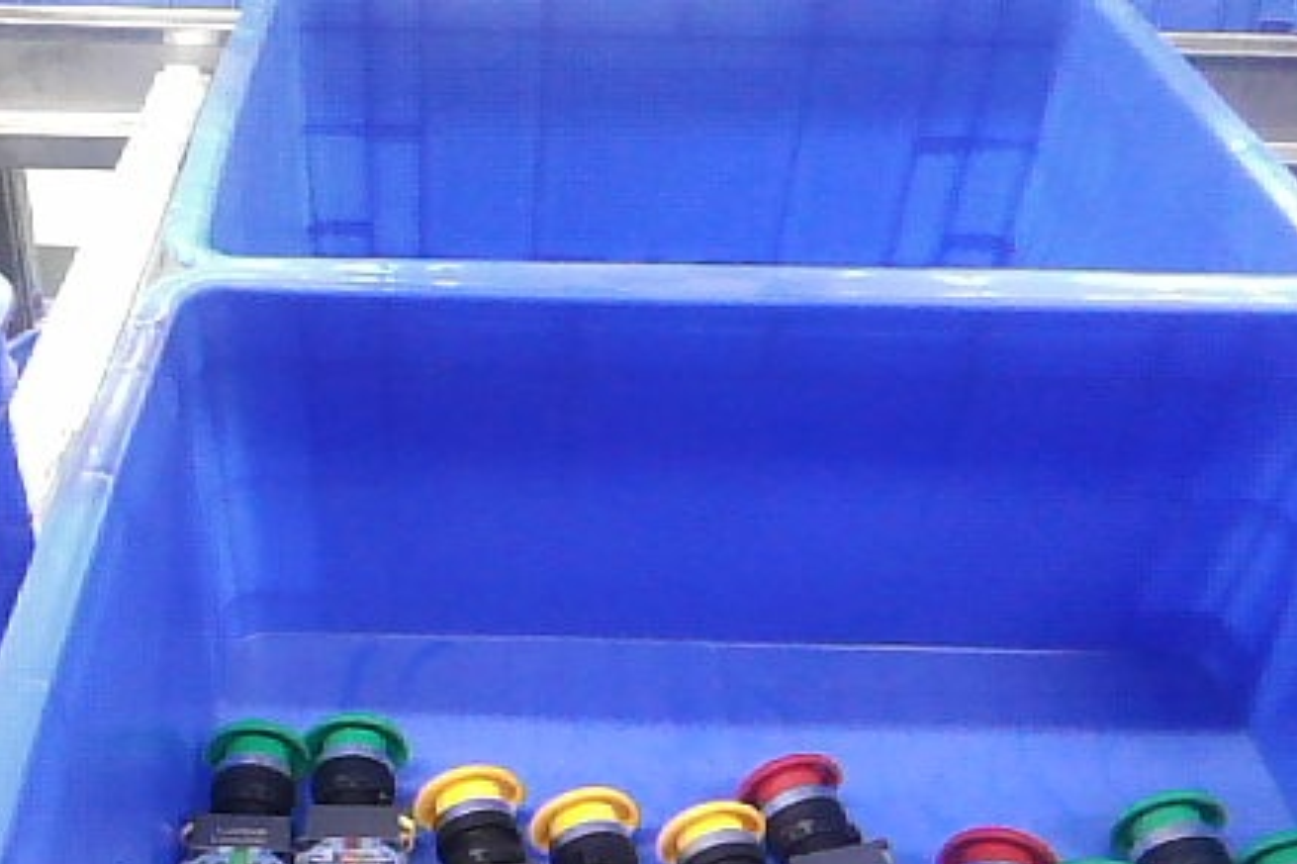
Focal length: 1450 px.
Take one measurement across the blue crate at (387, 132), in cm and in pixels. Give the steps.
Actual size ~ 42.9 cm
Edges: (199, 122), (1258, 144)
Apparent size = sqrt((1258 - 199)**2 + (144 - 122)**2) = 1059 px
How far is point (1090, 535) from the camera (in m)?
0.557
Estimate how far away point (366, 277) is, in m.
0.498
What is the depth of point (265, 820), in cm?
48.4
